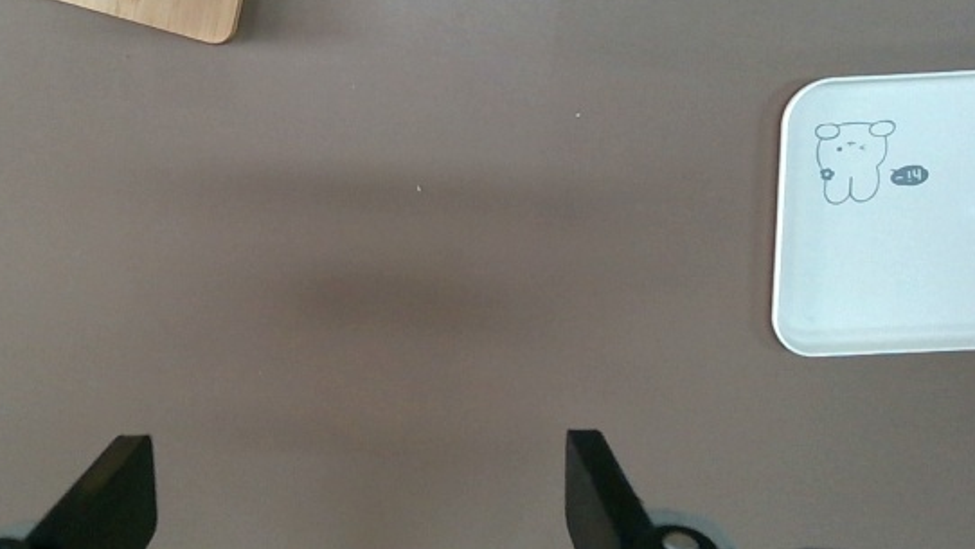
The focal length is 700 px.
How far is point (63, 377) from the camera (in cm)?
57.0
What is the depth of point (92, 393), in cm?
57.2
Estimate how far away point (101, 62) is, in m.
0.521
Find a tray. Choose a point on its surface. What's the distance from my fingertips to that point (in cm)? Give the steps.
Where the fingertips would meet: pixel (364, 447), depth ≈ 16.4 cm
Tray: pixel (876, 234), depth ≈ 53.4 cm
Forward = object depth − fingertip depth = 53.4 − 16.4 = 37.0 cm
Right of the fingertips ≈ 37.2 cm
Down from the fingertips ≈ -2.3 cm
Straight-line distance = √(forward² + right² + down²) = √(37.0² + 37.2² + (-2.3)²) = 52.5 cm
